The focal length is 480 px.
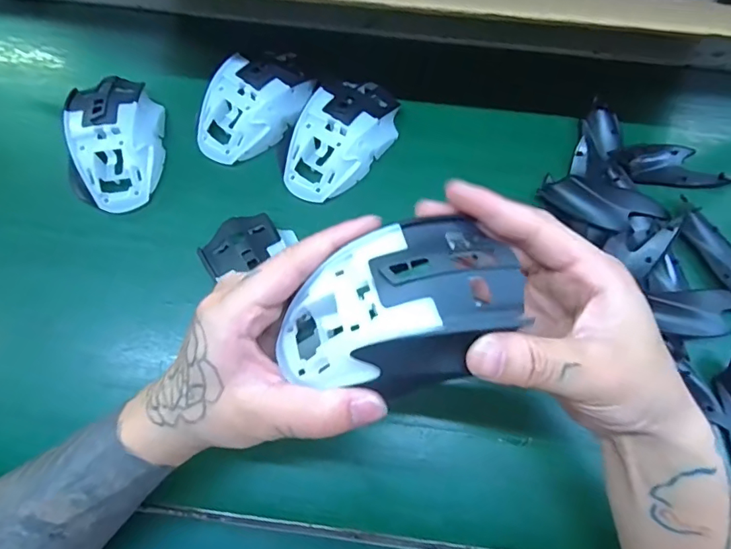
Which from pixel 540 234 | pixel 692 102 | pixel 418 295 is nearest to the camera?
pixel 418 295

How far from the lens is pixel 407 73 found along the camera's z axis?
1.850 feet

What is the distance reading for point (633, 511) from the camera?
0.244m

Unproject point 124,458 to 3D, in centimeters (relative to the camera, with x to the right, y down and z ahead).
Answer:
(-12.0, 9.2, 23.8)

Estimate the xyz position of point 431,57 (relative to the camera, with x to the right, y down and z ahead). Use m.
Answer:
(0.076, -0.250, 0.552)

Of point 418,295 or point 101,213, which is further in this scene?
point 101,213

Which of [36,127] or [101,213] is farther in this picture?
[36,127]

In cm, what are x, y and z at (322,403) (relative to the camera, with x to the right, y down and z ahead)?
(-1.8, 5.4, 20.3)

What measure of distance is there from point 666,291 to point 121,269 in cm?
53.3

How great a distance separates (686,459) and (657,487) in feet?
0.073

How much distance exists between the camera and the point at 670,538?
0.231 m

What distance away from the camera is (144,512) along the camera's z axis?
1.011ft

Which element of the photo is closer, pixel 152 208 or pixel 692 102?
pixel 152 208

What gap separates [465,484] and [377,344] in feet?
0.578

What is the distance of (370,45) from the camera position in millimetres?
538

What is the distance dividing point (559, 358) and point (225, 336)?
0.141 metres

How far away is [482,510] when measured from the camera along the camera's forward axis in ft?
1.031

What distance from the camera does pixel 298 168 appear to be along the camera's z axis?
0.379 metres

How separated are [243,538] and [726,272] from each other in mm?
386

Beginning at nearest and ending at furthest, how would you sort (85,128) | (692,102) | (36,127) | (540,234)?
(540,234), (85,128), (36,127), (692,102)

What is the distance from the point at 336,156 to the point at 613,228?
215mm

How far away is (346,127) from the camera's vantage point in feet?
1.188

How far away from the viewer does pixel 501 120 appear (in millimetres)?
419
